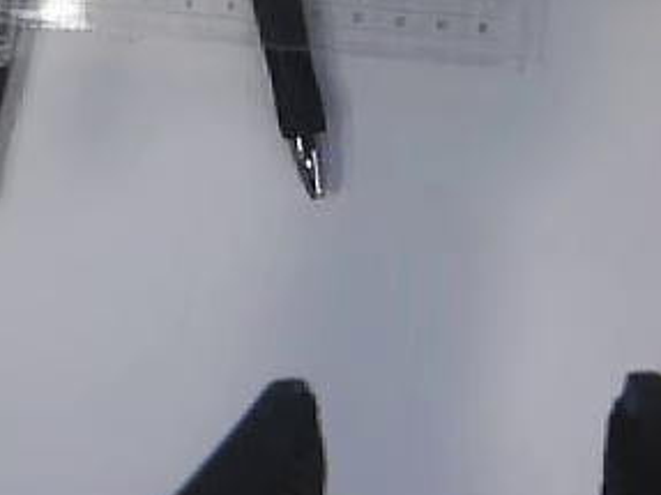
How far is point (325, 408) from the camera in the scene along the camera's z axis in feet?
0.961

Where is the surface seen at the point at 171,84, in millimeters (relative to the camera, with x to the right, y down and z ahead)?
(-39, -41, 285)

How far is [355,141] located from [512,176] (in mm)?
40

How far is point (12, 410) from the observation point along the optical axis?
30.6cm

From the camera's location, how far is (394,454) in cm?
29.2

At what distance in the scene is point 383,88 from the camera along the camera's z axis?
27.7 cm

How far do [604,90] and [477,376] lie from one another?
78 millimetres

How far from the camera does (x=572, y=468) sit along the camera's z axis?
0.286 meters

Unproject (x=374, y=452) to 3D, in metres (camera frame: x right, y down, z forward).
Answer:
(0.011, 0.052, 0.293)

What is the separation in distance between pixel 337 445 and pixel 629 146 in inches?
4.18

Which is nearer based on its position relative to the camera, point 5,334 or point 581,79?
point 581,79

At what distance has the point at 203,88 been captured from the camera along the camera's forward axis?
0.284m

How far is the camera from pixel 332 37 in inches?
10.61

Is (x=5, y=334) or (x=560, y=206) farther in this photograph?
(x=5, y=334)

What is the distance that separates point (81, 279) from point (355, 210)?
2.83 inches

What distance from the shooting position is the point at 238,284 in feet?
0.954

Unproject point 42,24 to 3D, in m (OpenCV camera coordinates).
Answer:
(-0.070, -0.055, 0.284)

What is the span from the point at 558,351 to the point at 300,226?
0.072m

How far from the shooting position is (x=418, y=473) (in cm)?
29.2

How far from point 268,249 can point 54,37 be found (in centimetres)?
7.4
